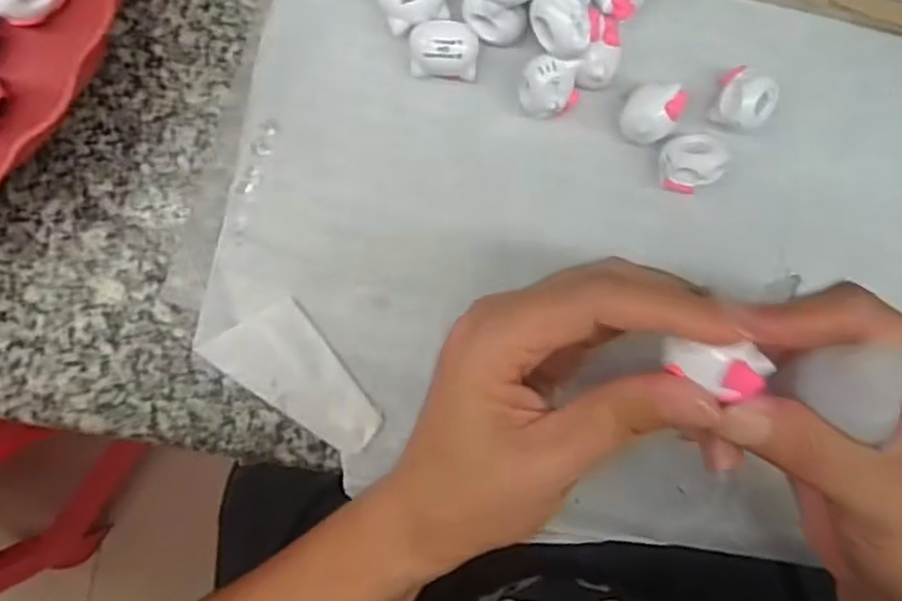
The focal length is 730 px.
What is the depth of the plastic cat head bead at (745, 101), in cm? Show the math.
Opposite edges: (716, 97), (779, 97)
Actual size ≈ 2.5 cm
Size in the image = 779 − 716 = 63 px
Distance = focal length × actual size / size in the image = 730 × 2.5 / 63 = 29.0 cm
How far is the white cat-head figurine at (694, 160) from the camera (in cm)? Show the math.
Opposite edges: (658, 160), (730, 160)
Actual size ≈ 2.8 cm
Size in the image = 730 − 658 = 72 px
Distance = focal length × actual size / size in the image = 730 × 2.8 / 72 = 28.4 cm
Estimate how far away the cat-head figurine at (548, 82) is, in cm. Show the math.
Opposite edges: (547, 54), (547, 118)
Actual size ≈ 2.4 cm
Size in the image = 118 − 54 = 64 px
Distance = focal length × actual size / size in the image = 730 × 2.4 / 64 = 27.4 cm
